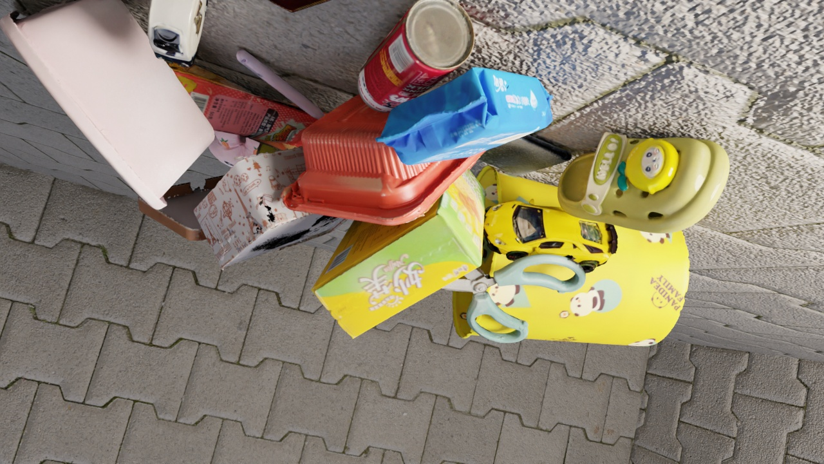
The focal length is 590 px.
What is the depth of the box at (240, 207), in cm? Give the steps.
Opposite edges: (146, 214), (303, 152)
Real size: about 20.4 cm
Size in pixels = sqrt((303 - 146)^2 + (214 - 152)^2) = 169 px
Depth = focal length * real size / size in pixels = 590 * 20.4 / 169 = 71.2 cm
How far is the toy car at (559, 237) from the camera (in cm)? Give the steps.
Opposite edges: (484, 223), (616, 250)
Real size: about 15.1 cm
Size in pixels = sqrt((616 - 484)^2 + (250 - 223)^2) = 135 px
Depth = focal length * real size / size in pixels = 590 * 15.1 / 135 = 66.0 cm
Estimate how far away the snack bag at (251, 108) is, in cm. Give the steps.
Opposite edges: (172, 67), (311, 124)
Real size: about 18.3 cm
Size in pixels = sqrt((311 - 172)^2 + (124 - 67)^2) = 150 px
Depth = focal length * real size / size in pixels = 590 * 18.3 / 150 = 72.0 cm
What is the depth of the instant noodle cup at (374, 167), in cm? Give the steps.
Opposite edges: (301, 134), (438, 198)
Real size: about 14.8 cm
Size in pixels = sqrt((438 - 301)^2 + (198 - 134)^2) = 151 px
Depth = focal length * real size / size in pixels = 590 * 14.8 / 151 = 57.8 cm
